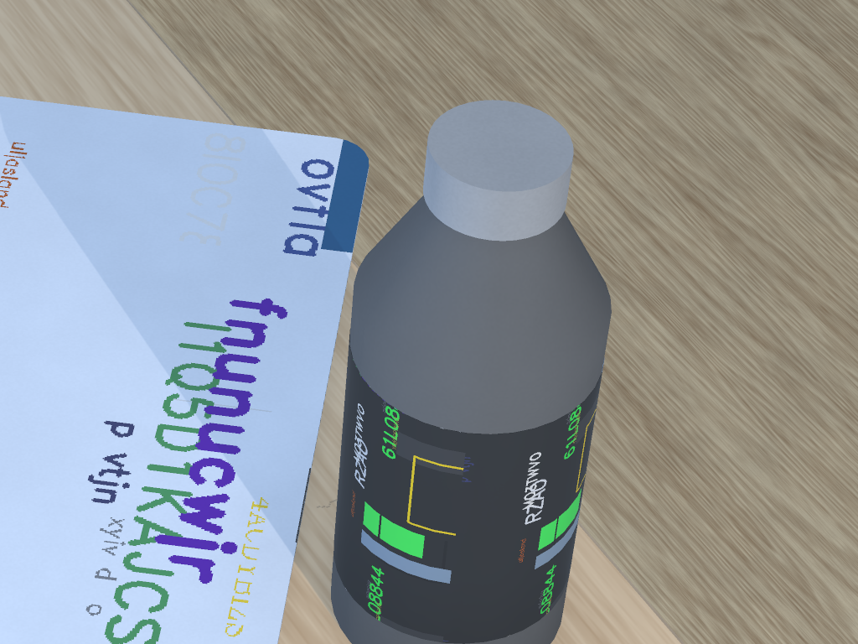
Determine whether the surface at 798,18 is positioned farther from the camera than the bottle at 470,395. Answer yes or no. Yes
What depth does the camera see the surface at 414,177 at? 2170 mm
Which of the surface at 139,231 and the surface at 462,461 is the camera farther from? The surface at 139,231
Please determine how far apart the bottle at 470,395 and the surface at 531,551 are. 54 mm
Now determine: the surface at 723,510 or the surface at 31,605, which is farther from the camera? The surface at 723,510
